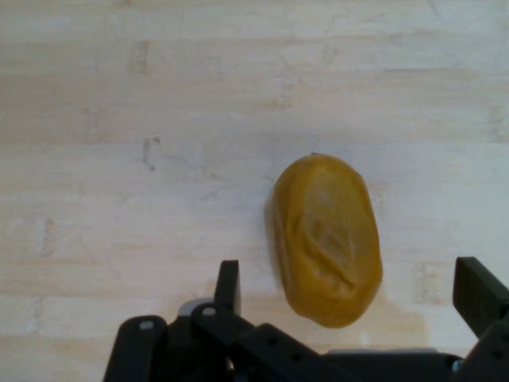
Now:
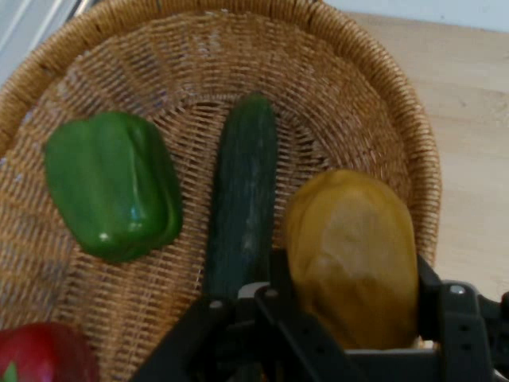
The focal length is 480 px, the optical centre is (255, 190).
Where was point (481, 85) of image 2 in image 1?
out of view
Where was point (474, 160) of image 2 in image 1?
[80, 18]
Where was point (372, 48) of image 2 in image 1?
out of view
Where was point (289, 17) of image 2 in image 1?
out of view
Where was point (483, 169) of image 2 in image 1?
[88, 24]
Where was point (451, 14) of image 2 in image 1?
out of view
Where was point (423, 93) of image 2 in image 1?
out of view
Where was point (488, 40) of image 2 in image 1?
out of view
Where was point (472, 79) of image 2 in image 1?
out of view
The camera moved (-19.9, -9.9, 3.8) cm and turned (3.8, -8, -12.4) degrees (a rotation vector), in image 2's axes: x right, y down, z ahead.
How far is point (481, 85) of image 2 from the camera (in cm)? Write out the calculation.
Match in image 1: out of view, so can't triangulate
Depth by eye ≈ 34.8 cm
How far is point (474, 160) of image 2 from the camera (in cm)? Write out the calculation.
Match in image 1: (80, 18)
Lens distortion: small
With the camera's turn undone = (80, 18) rotated by (-3.8, 8, 12.4) degrees = (190, 34)
Shift in x = 190 − 474 = -284 px
Pixels from centre = 190 − 255 = -65 px
Depth = (focal length × move right − pixels from centre × move ahead) / shift = (480 × (-19.9) − (-65) × 3.8) / (-284) = (-9552 − (-247)) / (-284) = -9305 / (-284) = 32.8 cm
